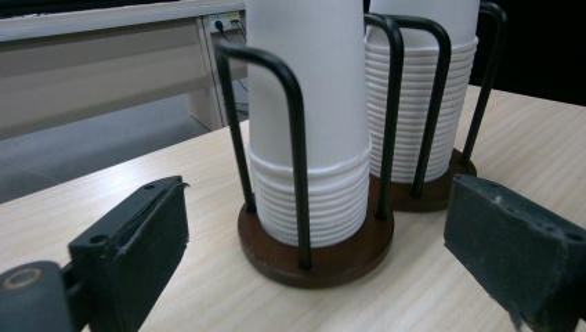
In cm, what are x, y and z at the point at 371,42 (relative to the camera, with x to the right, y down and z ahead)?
(5.1, -8.2, 19.7)

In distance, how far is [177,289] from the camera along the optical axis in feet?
0.577

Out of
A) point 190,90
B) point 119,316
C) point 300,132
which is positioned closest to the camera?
point 119,316

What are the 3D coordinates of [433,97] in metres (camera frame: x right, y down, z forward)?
(0.083, -0.041, 0.176)

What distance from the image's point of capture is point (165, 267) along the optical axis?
79 millimetres

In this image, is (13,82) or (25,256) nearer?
(25,256)

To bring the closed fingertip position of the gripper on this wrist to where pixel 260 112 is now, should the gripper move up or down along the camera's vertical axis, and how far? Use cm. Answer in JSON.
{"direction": "up", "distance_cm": 3.5}

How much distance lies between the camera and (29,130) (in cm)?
120.1

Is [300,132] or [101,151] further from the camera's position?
[101,151]

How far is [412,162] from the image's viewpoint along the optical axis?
0.219m

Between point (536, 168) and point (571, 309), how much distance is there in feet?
0.804

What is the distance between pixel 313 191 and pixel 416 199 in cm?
9.5

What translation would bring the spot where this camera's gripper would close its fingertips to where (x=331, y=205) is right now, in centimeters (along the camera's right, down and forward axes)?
(1.1, 1.4, 5.1)

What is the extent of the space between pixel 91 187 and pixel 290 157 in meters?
0.223

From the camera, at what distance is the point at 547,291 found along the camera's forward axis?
6.1cm

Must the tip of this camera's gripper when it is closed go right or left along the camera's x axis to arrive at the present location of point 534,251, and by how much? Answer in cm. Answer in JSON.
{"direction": "right", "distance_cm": 4.2}

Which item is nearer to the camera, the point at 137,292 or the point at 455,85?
the point at 137,292

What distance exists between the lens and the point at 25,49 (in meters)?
1.090

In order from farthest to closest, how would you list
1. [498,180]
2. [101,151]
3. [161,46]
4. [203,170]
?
[101,151] → [161,46] → [203,170] → [498,180]

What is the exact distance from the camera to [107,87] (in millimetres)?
1290

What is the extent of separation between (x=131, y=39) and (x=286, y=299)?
1.430 m

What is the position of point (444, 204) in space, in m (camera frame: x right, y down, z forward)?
(0.108, 0.027, 0.214)

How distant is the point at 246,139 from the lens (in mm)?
338

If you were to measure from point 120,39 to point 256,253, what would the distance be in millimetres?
1396

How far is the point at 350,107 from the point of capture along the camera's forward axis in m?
0.148

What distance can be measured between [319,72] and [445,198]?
0.460ft

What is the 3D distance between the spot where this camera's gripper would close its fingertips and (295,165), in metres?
0.021
